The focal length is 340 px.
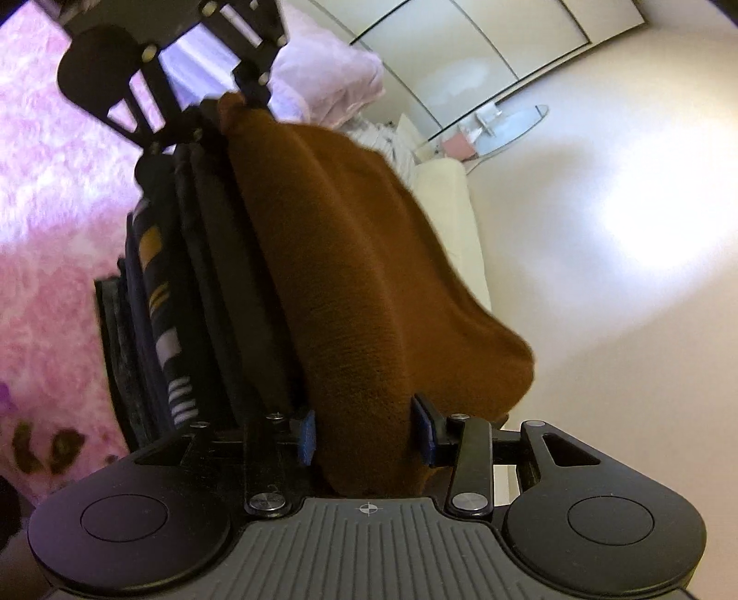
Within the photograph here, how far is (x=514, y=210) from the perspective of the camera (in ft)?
3.400

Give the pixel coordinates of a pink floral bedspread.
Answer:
[50, 194]

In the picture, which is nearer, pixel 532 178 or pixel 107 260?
pixel 107 260

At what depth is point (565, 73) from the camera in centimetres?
142.6

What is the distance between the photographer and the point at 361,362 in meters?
0.114

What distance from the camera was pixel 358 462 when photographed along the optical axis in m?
0.106

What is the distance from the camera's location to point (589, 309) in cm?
61.5

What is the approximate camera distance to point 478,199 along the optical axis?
125.2cm

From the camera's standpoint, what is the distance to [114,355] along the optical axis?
362 millimetres

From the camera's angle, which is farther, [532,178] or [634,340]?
[532,178]

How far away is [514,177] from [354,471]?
137.5 centimetres

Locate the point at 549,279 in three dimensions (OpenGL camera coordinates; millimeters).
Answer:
(465, 100, -753)

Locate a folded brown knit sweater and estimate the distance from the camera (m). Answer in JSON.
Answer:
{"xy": [352, 276], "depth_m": 0.123}

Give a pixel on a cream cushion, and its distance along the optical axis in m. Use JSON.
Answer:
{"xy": [456, 218], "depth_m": 0.996}

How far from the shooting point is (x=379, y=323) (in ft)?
0.393

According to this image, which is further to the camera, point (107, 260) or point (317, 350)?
point (107, 260)

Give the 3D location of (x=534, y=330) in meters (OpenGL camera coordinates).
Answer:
(0.389, -0.025, -0.699)

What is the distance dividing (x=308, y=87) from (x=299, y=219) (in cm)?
78.2

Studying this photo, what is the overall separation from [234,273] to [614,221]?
36.10 inches

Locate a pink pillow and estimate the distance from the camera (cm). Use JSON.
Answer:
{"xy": [322, 79], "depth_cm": 71.0}

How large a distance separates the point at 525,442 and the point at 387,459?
4.7cm
